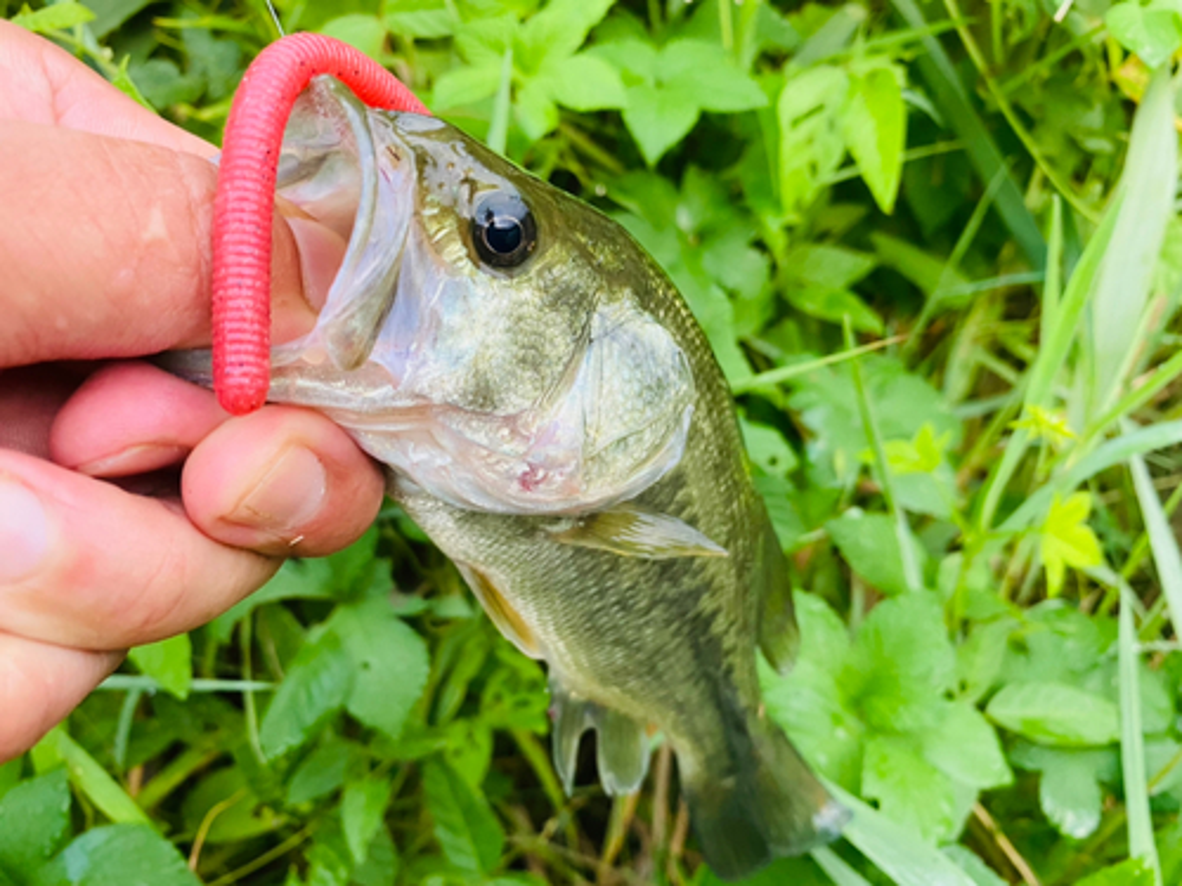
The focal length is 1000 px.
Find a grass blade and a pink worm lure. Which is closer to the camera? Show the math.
Grass blade: pixel (885, 473), depth ~ 20.5 cm
Pink worm lure: pixel (256, 199), depth ~ 10.9 cm
Compare the depths: 10.9 < 20.5
Answer: pink worm lure
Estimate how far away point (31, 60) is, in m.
0.148
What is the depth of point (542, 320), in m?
0.133
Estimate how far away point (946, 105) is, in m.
0.258
